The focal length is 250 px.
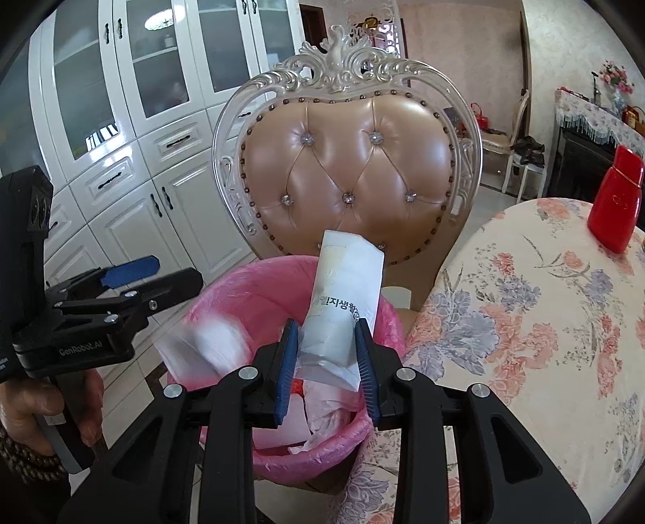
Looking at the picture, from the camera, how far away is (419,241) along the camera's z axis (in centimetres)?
50.7

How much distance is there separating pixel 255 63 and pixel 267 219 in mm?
1180

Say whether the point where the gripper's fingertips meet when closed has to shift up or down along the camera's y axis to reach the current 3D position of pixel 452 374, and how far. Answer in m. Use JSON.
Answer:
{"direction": "down", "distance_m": 0.070}

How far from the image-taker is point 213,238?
1297 millimetres

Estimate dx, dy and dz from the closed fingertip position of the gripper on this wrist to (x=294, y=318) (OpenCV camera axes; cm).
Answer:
(-4.6, 4.2, 24.3)

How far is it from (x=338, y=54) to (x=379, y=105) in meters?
0.135

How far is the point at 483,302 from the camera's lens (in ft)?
0.854

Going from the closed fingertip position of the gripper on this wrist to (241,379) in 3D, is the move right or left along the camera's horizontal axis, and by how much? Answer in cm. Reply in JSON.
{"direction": "left", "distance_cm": 2.9}

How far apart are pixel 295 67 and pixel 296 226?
33.8 centimetres

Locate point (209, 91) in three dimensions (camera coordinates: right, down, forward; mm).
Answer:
(-576, -875, 918)

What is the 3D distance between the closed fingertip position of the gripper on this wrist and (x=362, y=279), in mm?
39

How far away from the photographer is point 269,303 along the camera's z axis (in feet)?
1.125

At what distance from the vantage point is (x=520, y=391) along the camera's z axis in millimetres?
168

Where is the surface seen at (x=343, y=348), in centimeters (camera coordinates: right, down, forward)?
(0.9, 3.9, 11.4)

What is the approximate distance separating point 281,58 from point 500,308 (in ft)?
5.446

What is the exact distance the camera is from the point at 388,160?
406 mm

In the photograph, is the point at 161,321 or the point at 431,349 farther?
the point at 161,321

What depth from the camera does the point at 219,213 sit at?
4.167 ft

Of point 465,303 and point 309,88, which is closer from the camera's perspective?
point 465,303

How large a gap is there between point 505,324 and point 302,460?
257 mm

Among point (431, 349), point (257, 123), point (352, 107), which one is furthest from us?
point (257, 123)

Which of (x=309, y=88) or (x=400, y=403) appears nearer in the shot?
(x=400, y=403)

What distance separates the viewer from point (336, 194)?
0.452m

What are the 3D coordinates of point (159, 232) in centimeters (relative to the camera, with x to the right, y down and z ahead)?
(-81.3, -16.8, 102.6)

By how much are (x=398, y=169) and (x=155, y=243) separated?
1.154 m

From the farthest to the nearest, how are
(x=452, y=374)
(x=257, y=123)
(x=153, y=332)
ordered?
(x=153, y=332) > (x=257, y=123) > (x=452, y=374)

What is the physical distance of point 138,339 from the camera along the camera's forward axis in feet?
3.630
